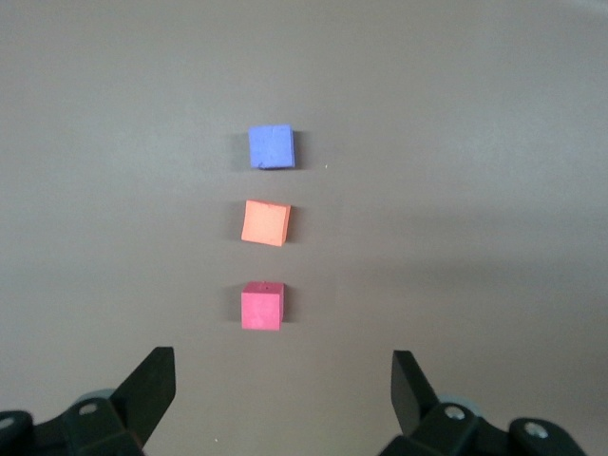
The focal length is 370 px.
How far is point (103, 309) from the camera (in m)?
0.639
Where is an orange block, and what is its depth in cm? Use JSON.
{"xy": [267, 218], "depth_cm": 55.2}
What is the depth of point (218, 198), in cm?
60.6
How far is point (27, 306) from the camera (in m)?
0.642
